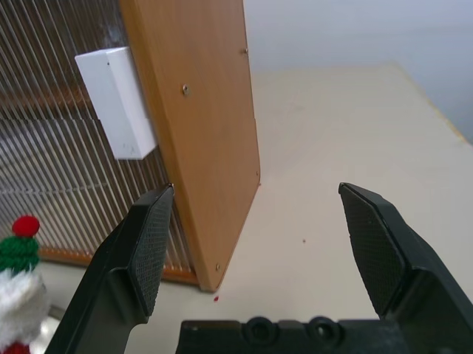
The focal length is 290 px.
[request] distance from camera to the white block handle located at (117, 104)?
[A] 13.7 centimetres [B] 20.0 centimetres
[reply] A
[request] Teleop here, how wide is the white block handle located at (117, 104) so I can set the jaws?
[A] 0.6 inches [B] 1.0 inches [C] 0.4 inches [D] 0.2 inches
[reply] B
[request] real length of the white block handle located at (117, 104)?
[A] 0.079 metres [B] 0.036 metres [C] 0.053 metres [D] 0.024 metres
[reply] C
